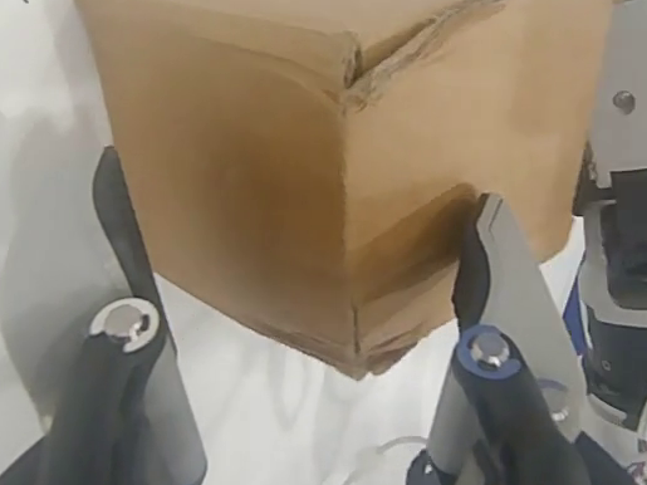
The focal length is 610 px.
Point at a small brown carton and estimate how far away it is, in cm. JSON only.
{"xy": [248, 87], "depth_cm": 10.7}
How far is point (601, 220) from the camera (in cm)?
18.4
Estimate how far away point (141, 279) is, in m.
0.100
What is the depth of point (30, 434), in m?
0.162
